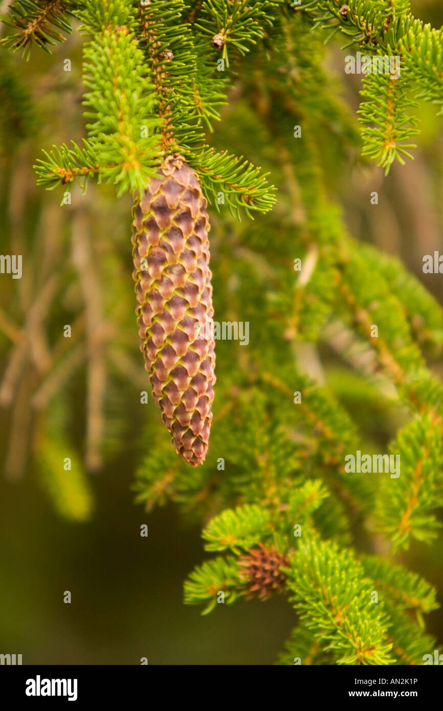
<question>Actual length of the brown immature cone at (177, 302), please. (in inches) Return JSON.</question>
<answer>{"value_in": 4.8}</answer>
<question>I'd like the distance from the camera to the brown immature cone at (177, 302). (in inches) Return JSON.</question>
<answer>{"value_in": 15.0}</answer>
<question>Does the brown immature cone at (177, 302) measure less than 0.66 inches from side to side? Return JSON.</question>
<answer>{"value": false}</answer>
